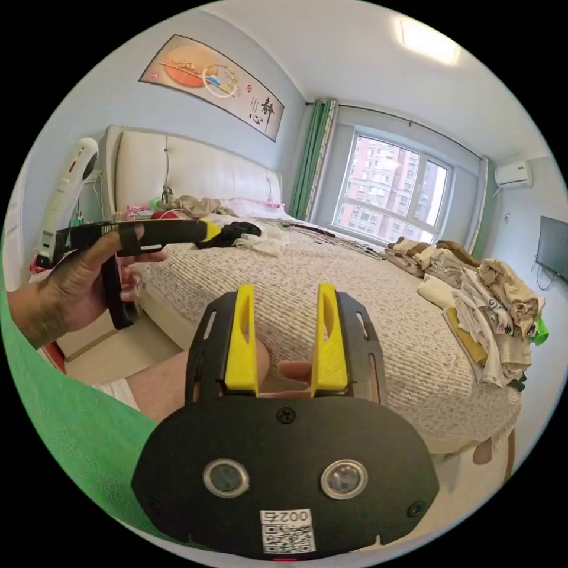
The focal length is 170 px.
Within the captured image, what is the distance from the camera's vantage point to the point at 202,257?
1.914 ft

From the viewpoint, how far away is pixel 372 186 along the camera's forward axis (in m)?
2.852

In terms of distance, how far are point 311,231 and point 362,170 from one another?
8.210ft

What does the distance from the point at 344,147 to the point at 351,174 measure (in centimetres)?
62.6

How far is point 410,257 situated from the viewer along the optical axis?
1168 millimetres

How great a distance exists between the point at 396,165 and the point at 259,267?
12.849 ft

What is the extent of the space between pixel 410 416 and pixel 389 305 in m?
0.389

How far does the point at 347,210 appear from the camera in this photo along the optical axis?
3.245 m

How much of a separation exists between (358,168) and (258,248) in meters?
3.562

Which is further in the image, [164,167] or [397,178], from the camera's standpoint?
[397,178]

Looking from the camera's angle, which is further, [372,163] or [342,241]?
[372,163]

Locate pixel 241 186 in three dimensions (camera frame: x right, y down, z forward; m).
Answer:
(-0.547, -1.223, 1.748)

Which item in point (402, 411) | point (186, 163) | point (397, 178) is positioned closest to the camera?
point (402, 411)

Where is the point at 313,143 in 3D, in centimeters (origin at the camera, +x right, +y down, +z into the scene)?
(53.5, -288.4, 255.3)

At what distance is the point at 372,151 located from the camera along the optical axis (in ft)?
8.315

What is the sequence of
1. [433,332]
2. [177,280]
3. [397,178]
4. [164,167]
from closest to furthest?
[433,332]
[177,280]
[164,167]
[397,178]

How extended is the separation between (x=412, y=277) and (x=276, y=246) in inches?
42.93

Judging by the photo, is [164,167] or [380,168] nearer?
[164,167]

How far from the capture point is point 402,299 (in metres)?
0.629

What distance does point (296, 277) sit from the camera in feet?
1.948

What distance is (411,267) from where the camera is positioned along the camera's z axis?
3.778 feet

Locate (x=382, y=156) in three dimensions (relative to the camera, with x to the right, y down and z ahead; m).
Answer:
(2.028, -2.777, 2.497)

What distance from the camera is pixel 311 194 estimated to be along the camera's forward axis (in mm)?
2999
